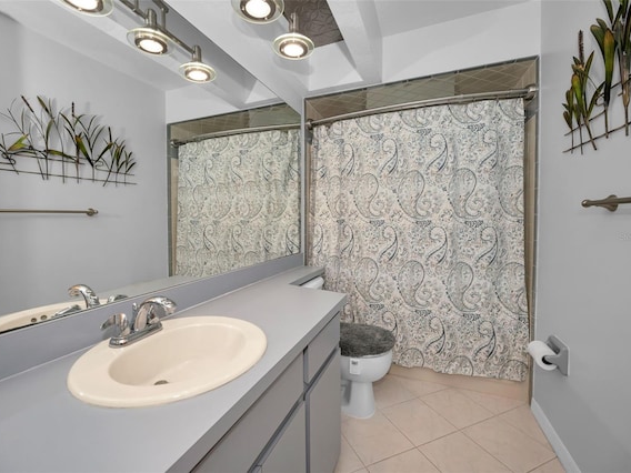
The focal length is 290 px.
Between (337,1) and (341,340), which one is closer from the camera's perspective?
(337,1)

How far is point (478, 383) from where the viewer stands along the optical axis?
2.05 metres

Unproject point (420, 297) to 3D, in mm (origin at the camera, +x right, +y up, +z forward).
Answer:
(736, -427, 2047)

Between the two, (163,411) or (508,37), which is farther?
(508,37)

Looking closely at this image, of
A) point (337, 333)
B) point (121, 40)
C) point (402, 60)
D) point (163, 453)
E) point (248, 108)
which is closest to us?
point (163, 453)

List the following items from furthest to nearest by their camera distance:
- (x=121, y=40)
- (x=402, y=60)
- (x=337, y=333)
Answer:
1. (x=402, y=60)
2. (x=337, y=333)
3. (x=121, y=40)

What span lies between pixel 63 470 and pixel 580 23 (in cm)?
229

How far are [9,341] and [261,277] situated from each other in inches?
46.7

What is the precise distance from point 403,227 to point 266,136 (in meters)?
1.14

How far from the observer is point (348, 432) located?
1668 mm

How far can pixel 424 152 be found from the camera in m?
2.00

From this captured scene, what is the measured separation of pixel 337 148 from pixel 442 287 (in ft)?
4.20

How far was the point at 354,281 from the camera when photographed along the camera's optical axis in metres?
2.21

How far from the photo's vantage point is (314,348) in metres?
1.07

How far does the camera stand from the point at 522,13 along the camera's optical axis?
1818mm

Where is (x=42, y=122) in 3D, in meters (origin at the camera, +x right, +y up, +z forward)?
(-0.72, 0.30, 0.72)

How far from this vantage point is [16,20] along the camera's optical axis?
0.67 metres

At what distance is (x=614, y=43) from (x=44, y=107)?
6.00 ft

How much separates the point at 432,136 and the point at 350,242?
3.06ft

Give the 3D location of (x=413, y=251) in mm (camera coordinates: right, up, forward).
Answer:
(689, -106, 2047)

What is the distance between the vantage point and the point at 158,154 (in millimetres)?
1073

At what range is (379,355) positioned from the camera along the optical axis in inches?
66.7
